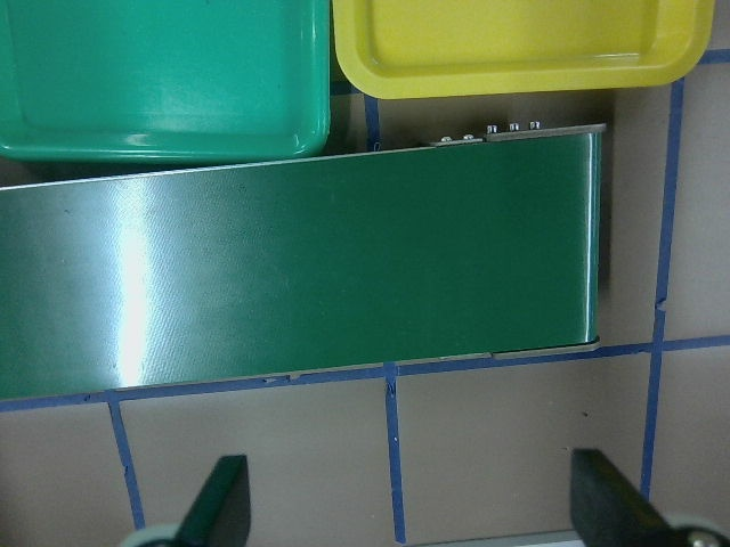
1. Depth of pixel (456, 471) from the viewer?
49.6 cm.
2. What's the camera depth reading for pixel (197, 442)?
47.8 cm.
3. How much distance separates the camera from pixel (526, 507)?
51.1 cm.
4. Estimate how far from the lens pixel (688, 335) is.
46.4 cm.
